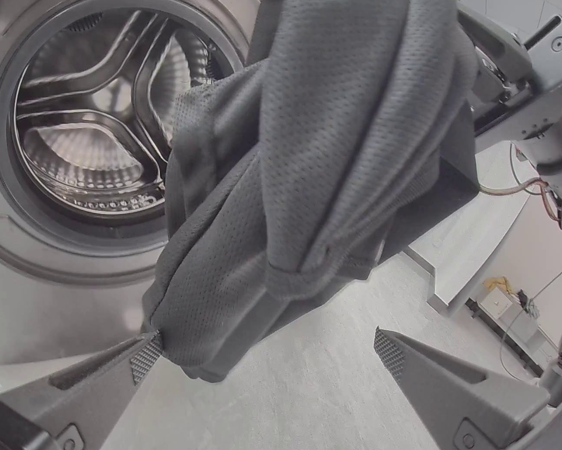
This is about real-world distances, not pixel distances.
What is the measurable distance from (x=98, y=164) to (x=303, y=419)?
2.600 feet

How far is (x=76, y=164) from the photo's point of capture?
360mm

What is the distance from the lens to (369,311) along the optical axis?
3.472ft

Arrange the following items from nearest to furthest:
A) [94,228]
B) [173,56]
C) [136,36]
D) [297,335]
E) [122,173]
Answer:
[94,228], [136,36], [173,56], [122,173], [297,335]

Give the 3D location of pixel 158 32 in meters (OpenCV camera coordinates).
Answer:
(-0.245, -0.399, 0.334)

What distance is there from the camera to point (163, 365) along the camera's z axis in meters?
0.429

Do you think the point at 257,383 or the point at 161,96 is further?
the point at 257,383

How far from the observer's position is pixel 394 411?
58.7 centimetres

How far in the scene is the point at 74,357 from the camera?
31.0 cm

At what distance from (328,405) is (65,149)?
91.1cm

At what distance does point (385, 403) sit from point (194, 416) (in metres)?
0.619

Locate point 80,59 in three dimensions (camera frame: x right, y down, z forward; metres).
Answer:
(-0.369, -0.313, 0.263)

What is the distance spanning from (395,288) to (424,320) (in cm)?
29.6

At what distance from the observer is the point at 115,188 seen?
44.7 centimetres

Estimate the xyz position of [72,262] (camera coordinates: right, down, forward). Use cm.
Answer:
(-28.2, 5.3, 23.1)

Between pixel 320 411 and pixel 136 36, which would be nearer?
pixel 136 36

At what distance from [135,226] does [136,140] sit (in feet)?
0.877

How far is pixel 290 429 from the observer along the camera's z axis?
1.419 ft

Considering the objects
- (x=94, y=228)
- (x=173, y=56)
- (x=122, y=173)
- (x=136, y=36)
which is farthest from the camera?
(x=122, y=173)

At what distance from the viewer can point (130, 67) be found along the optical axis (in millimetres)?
336

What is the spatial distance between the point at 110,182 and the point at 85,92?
21.0cm

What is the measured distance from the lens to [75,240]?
8.74 inches

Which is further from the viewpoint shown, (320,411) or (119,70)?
(320,411)
